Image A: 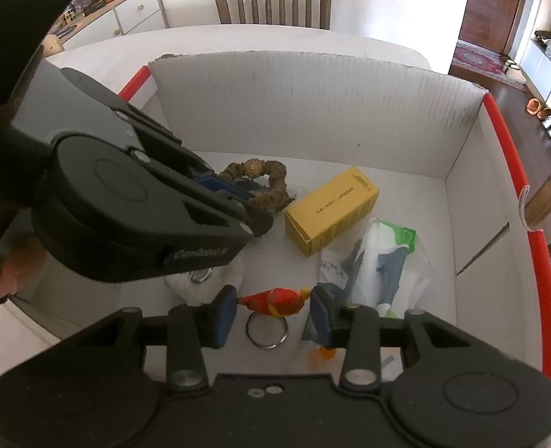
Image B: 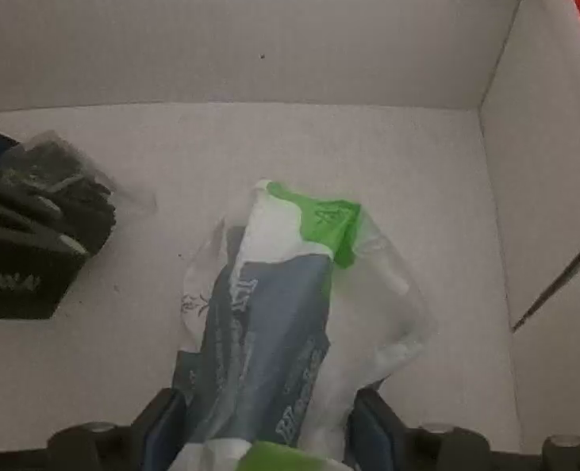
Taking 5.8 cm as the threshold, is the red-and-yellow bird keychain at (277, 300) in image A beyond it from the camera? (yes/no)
Yes
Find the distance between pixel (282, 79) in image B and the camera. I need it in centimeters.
23.1
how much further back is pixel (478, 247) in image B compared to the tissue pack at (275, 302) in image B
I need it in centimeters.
9.6
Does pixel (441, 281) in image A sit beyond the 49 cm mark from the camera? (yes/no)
No
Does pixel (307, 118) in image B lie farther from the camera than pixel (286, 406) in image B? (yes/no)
Yes
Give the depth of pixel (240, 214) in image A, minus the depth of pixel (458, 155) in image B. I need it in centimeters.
-11.1
